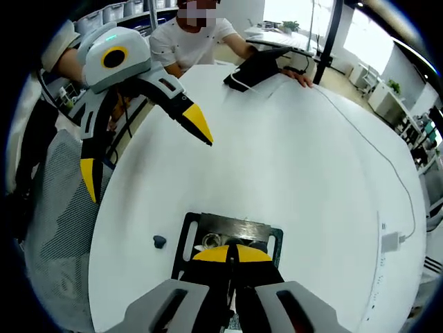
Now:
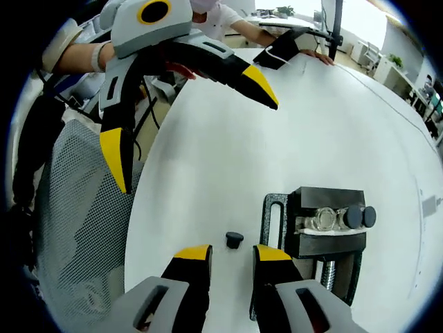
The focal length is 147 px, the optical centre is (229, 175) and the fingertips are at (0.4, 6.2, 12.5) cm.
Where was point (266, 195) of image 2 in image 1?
[187, 213]
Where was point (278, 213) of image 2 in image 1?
[195, 228]
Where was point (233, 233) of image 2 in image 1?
[158, 236]
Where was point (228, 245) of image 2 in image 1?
[155, 245]
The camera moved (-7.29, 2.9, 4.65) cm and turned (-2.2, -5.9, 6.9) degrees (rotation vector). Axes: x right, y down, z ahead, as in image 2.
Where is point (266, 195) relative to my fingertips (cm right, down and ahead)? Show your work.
Match in image 1: (187, 213)
Lens distortion: small
Corrected for the turn = (187, 213) rotated by (2.2, 5.9, -6.9) degrees = (208, 210)
Disparity in x = 208 - 266 = -58 px
Pixels from centre = 208 - 229 = -21 px
Depth = (focal length * move right - pixels from centre * move ahead) / disparity = (147 * (-7.29) - (-21) * 4.65) / (-58) = (-1071.63 - (-97.65)) / (-58) = -973.98 / (-58) = 16.8 cm
Right of the camera ≈ 4.4 cm
Down from the camera ≈ 2.3 cm
Offset = (right, down, depth) - fingertips = (4.4, 2.3, 16.8) - (0.4, 6.2, 12.5) = (4.0, -3.9, 4.3) cm
Is that point where the fingertips would close? no
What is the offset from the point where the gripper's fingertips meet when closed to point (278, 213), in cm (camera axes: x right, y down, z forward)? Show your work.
Match in image 1: (195, 228)
Lens distortion: too large to triangulate
Depth ≈ 15.2 cm
Right of the camera ≈ 5.5 cm
Down from the camera ≈ 4.1 cm
Offset = (right, down, depth) - fingertips = (5.5, 4.1, 15.2) - (0.4, 6.2, 12.5) = (5.1, -2.1, 2.7) cm
Is that point where the fingertips would close? no
